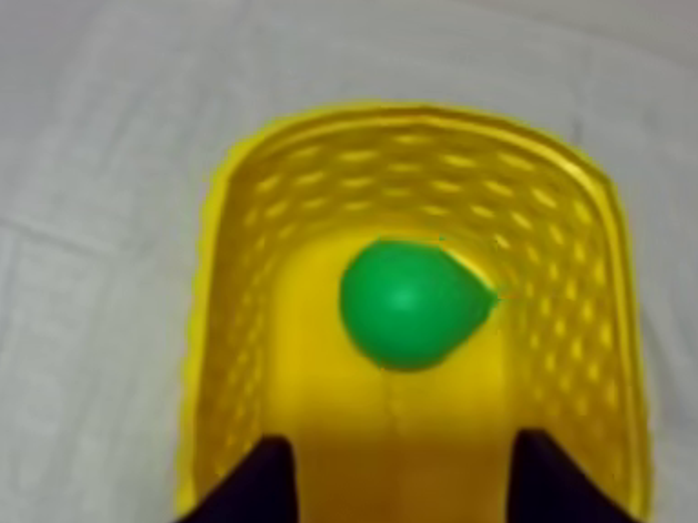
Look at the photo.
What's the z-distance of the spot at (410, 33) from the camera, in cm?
43.3 centimetres
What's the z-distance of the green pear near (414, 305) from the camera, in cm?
32.7 centimetres
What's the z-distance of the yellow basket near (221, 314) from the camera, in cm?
27.5 centimetres
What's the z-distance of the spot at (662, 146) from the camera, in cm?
40.8 centimetres
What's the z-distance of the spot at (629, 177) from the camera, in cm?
39.9 centimetres
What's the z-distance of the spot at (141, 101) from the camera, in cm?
41.0 centimetres
